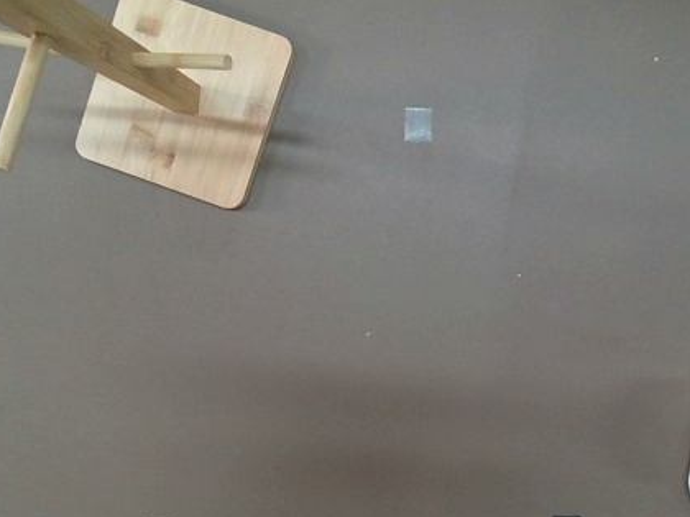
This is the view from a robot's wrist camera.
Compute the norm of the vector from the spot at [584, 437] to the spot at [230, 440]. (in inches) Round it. 13 inches
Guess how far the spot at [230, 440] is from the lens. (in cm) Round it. 60 centimeters
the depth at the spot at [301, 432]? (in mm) 590 millimeters
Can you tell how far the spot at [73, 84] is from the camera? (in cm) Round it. 61 centimeters
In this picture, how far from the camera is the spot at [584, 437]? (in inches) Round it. 22 inches
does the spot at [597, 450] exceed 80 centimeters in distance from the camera No
